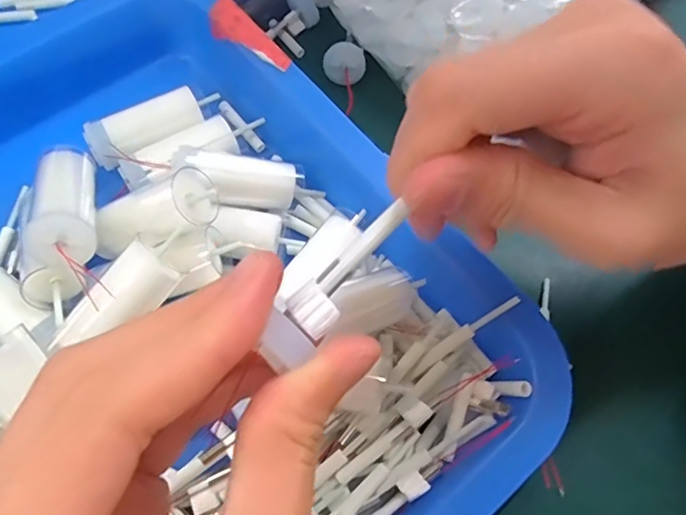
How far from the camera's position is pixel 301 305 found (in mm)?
115

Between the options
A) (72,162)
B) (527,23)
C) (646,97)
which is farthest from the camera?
(527,23)

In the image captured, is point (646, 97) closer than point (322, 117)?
Yes

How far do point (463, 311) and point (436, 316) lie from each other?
0.43 inches

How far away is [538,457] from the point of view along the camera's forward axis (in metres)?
0.181

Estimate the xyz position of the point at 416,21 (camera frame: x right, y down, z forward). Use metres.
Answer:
(0.033, -0.107, 0.245)

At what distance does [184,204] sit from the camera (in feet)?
0.603

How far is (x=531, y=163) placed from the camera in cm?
13.0

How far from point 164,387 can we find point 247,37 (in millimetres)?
186

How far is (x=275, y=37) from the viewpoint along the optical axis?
30.4 centimetres

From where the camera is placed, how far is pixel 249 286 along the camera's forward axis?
0.105 m

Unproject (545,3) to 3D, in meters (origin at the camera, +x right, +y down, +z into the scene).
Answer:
(0.086, -0.108, 0.230)

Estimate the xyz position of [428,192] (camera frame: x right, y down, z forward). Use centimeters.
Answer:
(1.9, -1.5, 12.0)

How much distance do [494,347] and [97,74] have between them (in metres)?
0.217

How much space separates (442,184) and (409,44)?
0.151 meters

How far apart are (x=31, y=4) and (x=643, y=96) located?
0.302 meters

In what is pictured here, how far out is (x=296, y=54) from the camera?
11.69 inches

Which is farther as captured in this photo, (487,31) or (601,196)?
(487,31)

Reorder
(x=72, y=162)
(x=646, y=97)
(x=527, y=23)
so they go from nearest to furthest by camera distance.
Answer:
(x=646, y=97)
(x=72, y=162)
(x=527, y=23)

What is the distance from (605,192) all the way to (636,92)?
0.026m

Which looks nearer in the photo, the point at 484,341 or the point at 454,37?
the point at 484,341

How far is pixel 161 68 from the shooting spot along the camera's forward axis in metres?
0.262

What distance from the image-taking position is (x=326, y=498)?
0.594 ft
